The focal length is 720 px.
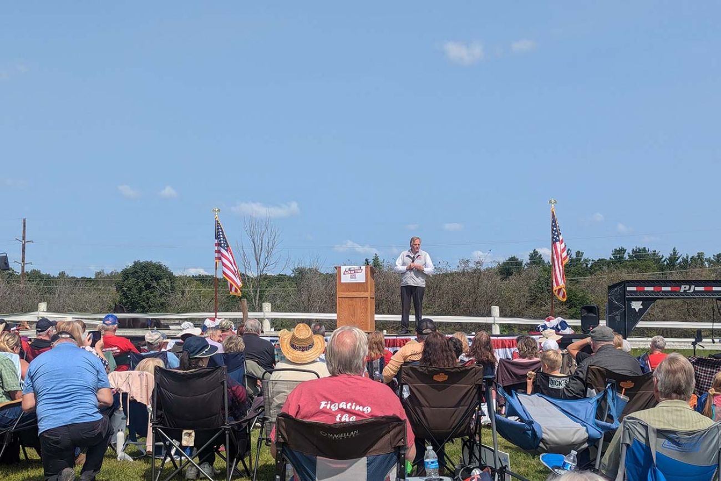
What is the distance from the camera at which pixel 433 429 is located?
5672mm

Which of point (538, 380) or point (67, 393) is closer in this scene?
point (67, 393)

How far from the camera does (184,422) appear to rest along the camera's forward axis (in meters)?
6.00

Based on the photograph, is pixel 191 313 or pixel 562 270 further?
pixel 191 313

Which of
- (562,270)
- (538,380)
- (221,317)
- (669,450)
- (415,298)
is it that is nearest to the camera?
(669,450)

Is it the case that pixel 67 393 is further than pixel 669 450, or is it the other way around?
pixel 67 393

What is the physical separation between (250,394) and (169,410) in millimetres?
1743

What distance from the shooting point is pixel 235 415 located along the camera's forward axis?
637cm

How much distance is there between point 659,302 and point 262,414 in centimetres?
1936

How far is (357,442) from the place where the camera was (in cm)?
373

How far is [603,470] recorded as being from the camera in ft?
12.9

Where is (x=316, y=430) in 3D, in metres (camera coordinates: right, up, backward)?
(-0.23, -0.97, -3.70)

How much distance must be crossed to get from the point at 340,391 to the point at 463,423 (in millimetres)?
2126

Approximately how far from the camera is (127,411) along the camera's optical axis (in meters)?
7.33

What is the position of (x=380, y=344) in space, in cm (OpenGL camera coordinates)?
(23, -123, -849)

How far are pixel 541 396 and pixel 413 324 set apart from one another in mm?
13226

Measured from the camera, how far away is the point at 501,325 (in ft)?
69.8

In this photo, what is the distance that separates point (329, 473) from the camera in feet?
12.3

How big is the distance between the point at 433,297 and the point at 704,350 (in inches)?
350

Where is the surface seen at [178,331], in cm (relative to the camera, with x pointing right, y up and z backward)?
(-447, -223, -1770)

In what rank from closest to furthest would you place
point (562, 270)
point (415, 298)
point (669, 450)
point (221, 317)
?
1. point (669, 450)
2. point (415, 298)
3. point (562, 270)
4. point (221, 317)

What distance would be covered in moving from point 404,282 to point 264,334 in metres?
3.49

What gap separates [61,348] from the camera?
552 centimetres
